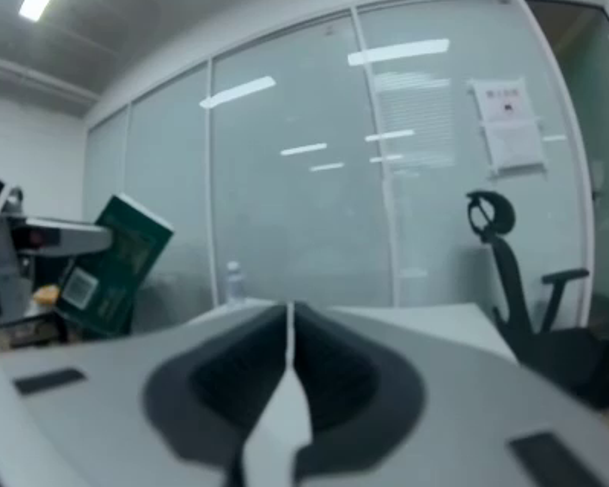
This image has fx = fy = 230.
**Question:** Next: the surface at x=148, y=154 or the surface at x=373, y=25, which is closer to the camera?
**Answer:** The surface at x=373, y=25.

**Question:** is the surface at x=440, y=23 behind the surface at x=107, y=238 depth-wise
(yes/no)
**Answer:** Yes.

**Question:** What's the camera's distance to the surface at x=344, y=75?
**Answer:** 40.7 inches.

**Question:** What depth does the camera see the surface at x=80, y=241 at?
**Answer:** 6.6 inches.

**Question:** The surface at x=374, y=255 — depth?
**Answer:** 44.4 inches.

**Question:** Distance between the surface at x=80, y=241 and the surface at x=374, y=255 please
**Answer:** 43.8 inches.

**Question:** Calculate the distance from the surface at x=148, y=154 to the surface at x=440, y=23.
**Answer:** 90.5 inches.

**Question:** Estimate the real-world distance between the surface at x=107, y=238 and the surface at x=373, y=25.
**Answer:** 61.7 inches.

